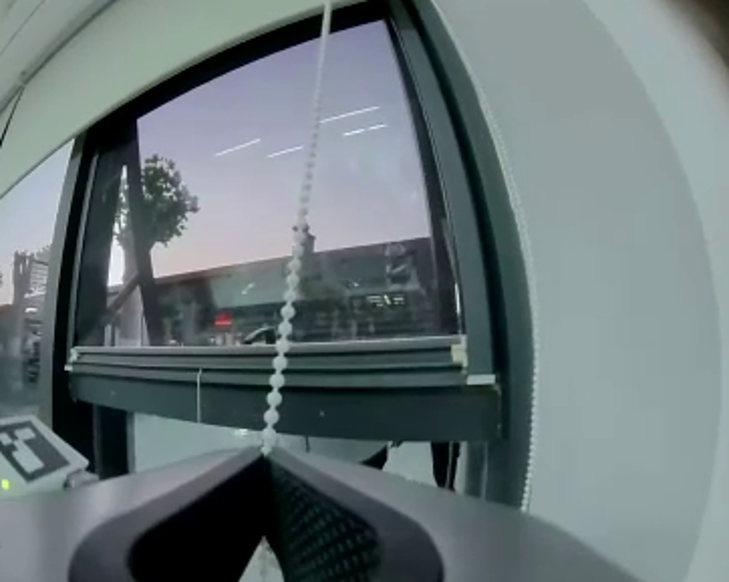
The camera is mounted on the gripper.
Subtracting the depth of the surface at x=413, y=379 from that of the surface at x=407, y=184 gives 9.3 centimeters.
The surface at x=186, y=214 sits 53.2 centimeters from the camera.
The estimated distance from the surface at x=347, y=37 to the surface at x=286, y=377 is 69.0 centimeters.
Relative to the camera, the surface at x=490, y=220 sits at a depth of 37.7 centimeters.
The surface at x=286, y=377 is at a depth of 40.9 centimeters.
